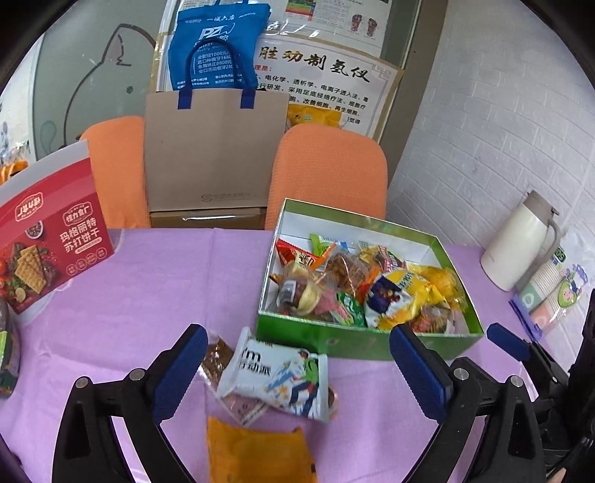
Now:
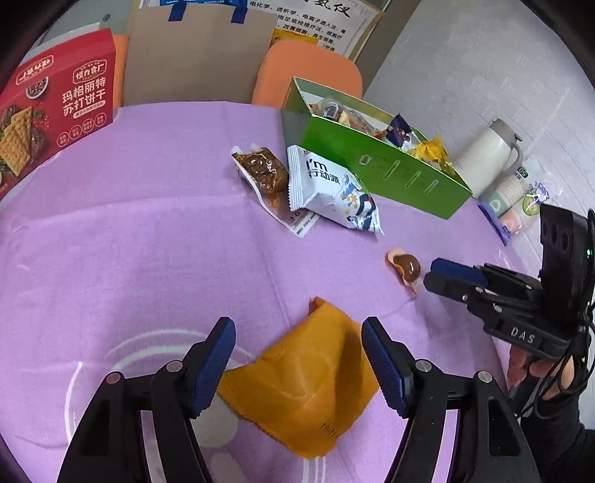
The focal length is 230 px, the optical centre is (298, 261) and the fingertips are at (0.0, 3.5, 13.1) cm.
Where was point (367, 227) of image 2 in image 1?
[306, 415]
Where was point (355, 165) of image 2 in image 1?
[320, 343]
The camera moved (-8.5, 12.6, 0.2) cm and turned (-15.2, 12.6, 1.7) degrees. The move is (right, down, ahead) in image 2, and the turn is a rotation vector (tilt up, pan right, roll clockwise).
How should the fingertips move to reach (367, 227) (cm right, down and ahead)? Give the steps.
In image 1: (306, 415)
Lens distortion: too large to triangulate
Estimated depth ≈ 20.1 cm
Right of the camera ≈ 6.3 cm
Down from the camera ≈ -3.1 cm
Offset = (right, down, depth) - fingertips = (6.3, -3.1, 20.1) - (0.0, 3.5, 13.1) = (6.3, -6.6, 7.0) cm
Is that point where the fingertips would close? no
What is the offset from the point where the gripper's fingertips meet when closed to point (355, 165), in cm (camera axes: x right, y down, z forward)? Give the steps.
In image 1: (320, 343)
Lens distortion: too large to triangulate
Estimated depth ≈ 22.6 cm
Right of the camera ≈ 6.0 cm
Down from the camera ≈ -10.3 cm
Offset = (right, down, depth) - fingertips = (6.0, -10.3, 22.6) - (0.0, 3.5, 13.1) = (6.0, -13.8, 9.5) cm
Is that point where the fingertips would close? no
